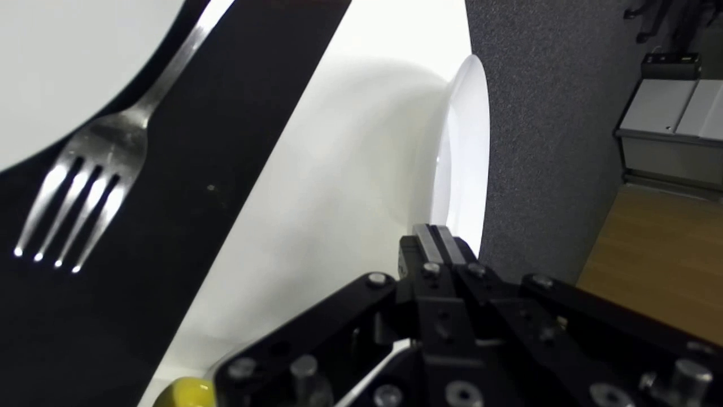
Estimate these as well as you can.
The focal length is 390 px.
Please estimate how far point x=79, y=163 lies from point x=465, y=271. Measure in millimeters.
145 mm

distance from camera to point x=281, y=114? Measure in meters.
0.197 m

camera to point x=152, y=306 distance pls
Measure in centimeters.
18.0 cm

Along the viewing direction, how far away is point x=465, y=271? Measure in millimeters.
128 mm

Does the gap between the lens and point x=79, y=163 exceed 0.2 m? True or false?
False

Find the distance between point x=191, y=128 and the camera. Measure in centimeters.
17.0 cm

